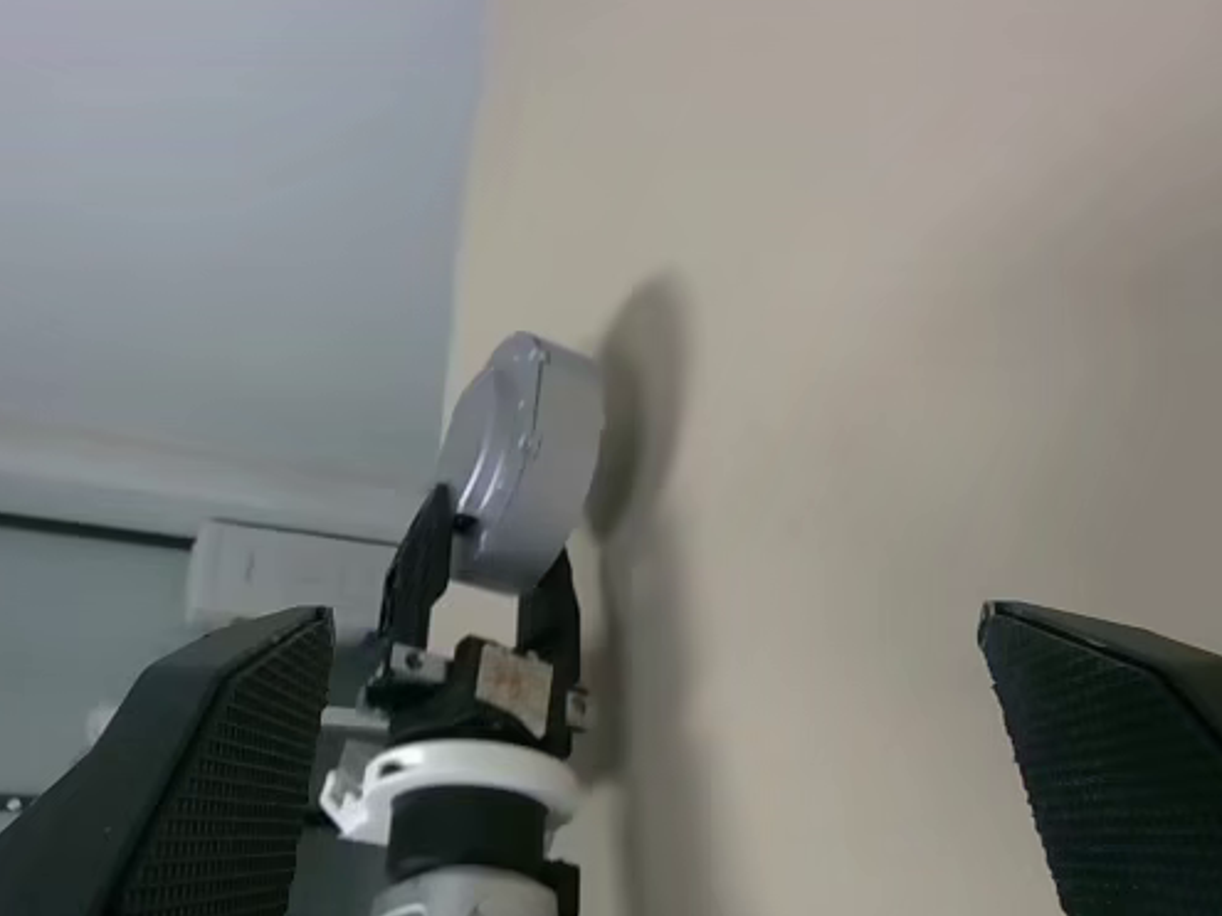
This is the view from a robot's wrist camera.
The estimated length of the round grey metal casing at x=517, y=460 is 8.6 cm.
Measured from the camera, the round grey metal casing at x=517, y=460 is 31.4 cm away.
